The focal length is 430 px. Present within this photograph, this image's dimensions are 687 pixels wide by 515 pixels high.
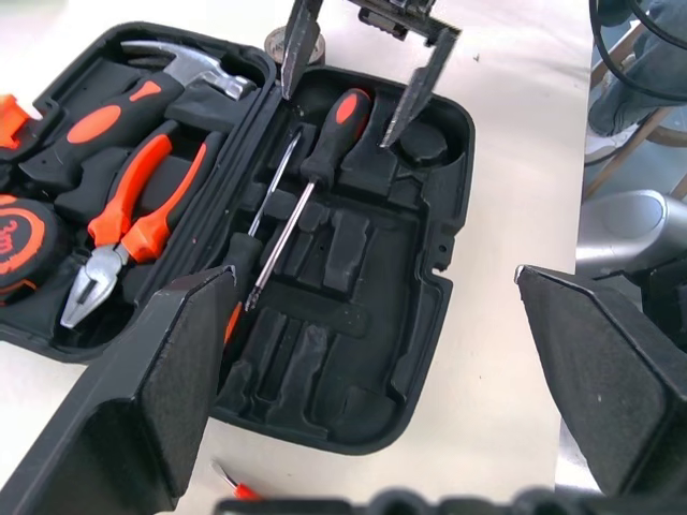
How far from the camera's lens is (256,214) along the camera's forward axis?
0.26 metres

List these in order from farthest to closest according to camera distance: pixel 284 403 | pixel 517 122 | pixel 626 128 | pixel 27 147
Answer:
pixel 626 128, pixel 517 122, pixel 27 147, pixel 284 403

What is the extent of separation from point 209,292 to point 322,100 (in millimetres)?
251

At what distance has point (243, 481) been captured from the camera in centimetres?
20.6

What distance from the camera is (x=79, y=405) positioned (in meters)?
0.06

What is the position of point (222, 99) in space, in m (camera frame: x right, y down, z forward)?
(-0.083, -0.111, 0.290)

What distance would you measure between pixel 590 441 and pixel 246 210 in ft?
0.71

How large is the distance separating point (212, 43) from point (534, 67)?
0.858ft

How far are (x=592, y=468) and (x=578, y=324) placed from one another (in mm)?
25

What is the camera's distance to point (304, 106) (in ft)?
0.98

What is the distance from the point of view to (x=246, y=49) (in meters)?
0.31

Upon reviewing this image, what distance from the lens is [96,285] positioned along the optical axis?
0.23 m

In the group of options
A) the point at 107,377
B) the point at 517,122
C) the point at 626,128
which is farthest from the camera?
the point at 626,128

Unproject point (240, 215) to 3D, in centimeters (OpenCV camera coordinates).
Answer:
(-6.1, -2.7, 25.6)

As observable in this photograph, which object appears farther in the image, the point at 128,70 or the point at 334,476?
the point at 128,70

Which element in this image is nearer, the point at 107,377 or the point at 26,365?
the point at 107,377

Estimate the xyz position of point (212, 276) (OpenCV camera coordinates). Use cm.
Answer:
(-2.8, 0.3, 8.9)

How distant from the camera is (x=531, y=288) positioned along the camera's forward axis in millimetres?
97

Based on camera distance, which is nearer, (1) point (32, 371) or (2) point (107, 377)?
(2) point (107, 377)

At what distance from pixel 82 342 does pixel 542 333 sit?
0.728 feet

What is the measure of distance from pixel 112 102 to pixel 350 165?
0.17m

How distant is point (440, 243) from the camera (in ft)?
0.82

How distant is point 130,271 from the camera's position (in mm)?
233
